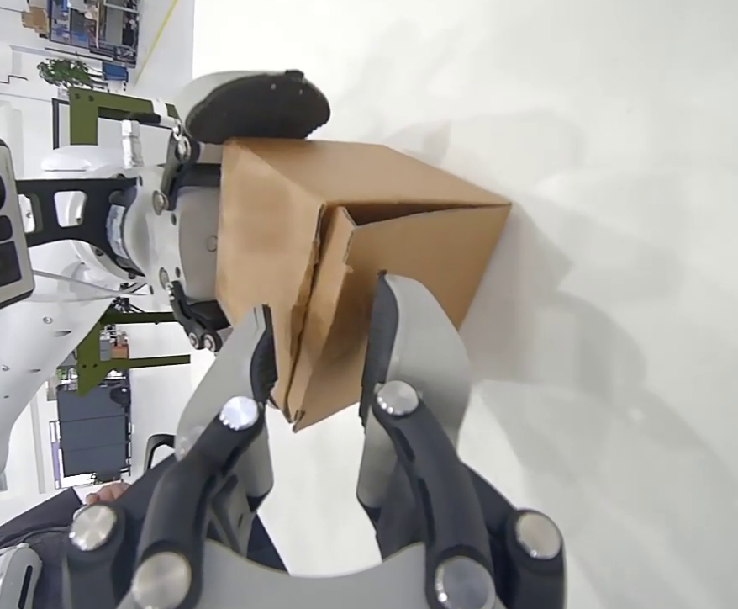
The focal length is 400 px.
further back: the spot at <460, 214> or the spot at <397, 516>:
spot at <460, 214>
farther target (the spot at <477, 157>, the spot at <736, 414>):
spot at <477, 157>
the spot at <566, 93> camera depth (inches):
5.4
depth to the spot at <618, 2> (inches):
4.8
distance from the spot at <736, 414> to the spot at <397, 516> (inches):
3.7
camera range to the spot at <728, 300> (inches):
4.1
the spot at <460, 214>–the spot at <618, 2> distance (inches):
3.1
